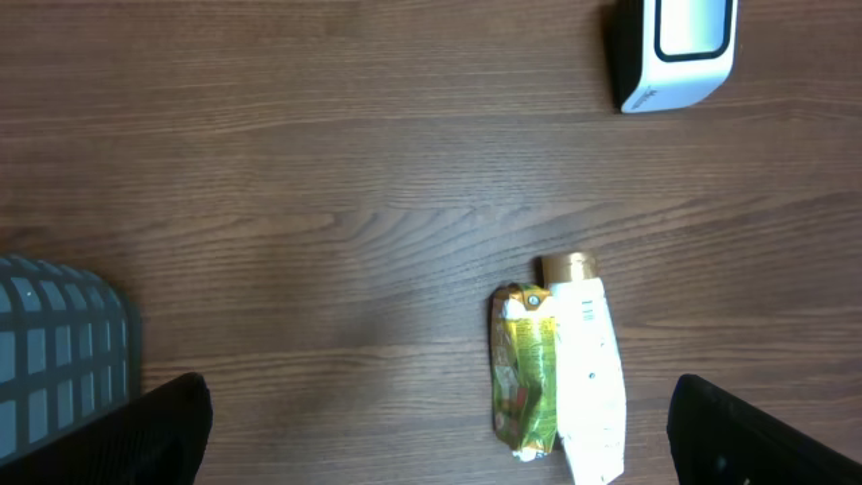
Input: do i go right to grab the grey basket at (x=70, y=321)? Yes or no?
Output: No
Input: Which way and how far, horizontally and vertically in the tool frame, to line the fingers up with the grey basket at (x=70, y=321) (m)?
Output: left 0.236 / down 0.097
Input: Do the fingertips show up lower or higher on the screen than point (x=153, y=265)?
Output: Lower
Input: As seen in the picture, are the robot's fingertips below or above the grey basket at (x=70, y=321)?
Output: Below
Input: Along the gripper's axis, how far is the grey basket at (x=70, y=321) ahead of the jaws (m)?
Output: 0.160
